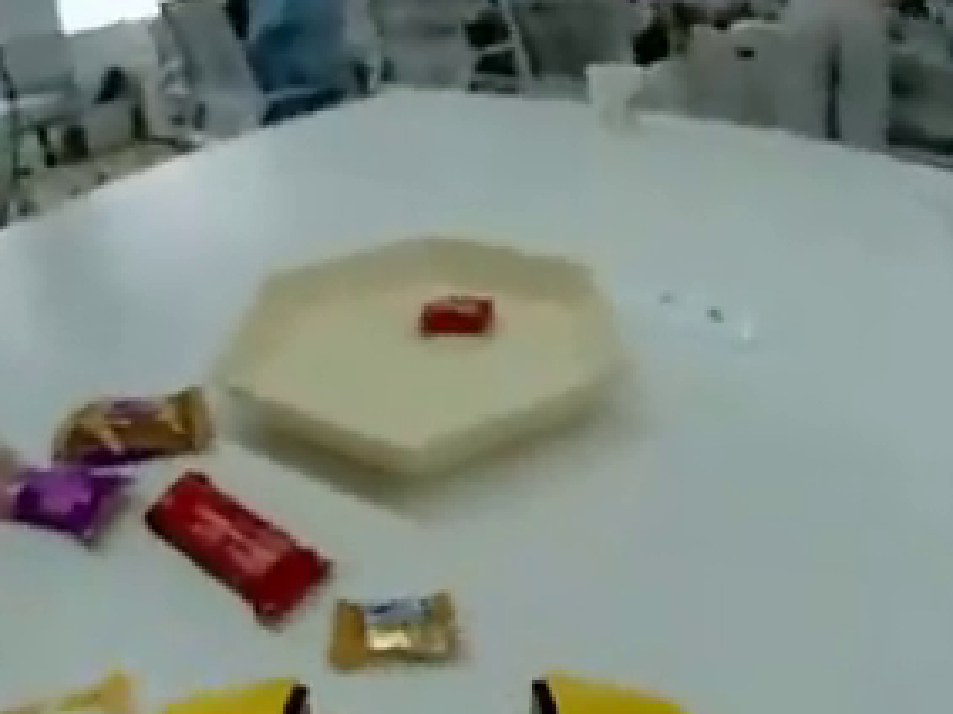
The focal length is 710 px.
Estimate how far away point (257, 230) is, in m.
0.601
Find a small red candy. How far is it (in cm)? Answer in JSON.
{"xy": [196, 520], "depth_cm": 27.1}
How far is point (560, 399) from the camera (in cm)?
30.5
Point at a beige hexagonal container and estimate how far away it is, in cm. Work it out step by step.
Location: (331, 368)
Edges: (232, 403), (608, 309)
Size in pixels = sqrt((608 - 232)**2 + (403 - 309)**2) = 388 px
Real size ~ 20.3 cm
Depth = focal length * real size / size in pixels = 710 * 20.3 / 388 = 37.1 cm
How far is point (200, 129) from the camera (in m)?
2.192
